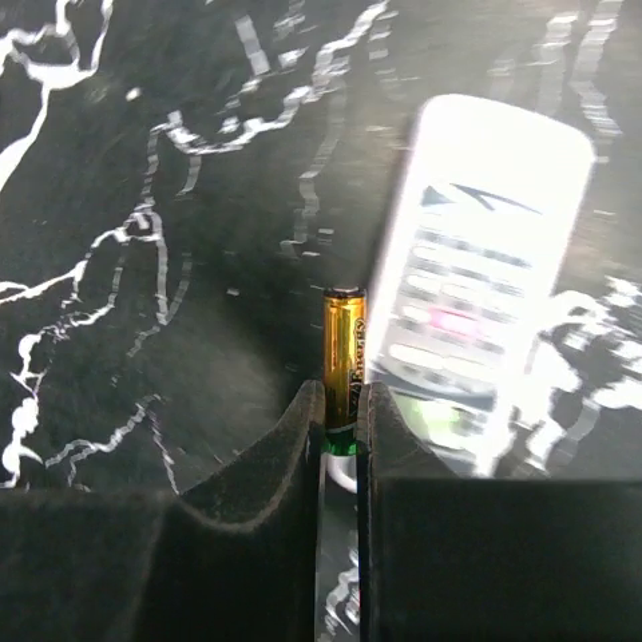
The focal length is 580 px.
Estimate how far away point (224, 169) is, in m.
0.189
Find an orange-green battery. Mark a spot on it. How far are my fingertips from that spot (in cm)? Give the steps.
Where the fingertips would meet: pixel (344, 395), depth ≈ 14.9 cm
Orange-green battery: pixel (344, 300), depth ≈ 12.2 cm
Forward = object depth − fingertip depth = 12.2 − 14.9 = -2.7 cm
Right of the fingertips ≈ 0.1 cm
Down from the fingertips ≈ -2.3 cm
Total distance = √(forward² + right² + down²) = √((-2.7)² + 0.1² + (-2.3)²) = 3.5 cm
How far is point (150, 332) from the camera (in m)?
0.199
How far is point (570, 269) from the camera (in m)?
0.201
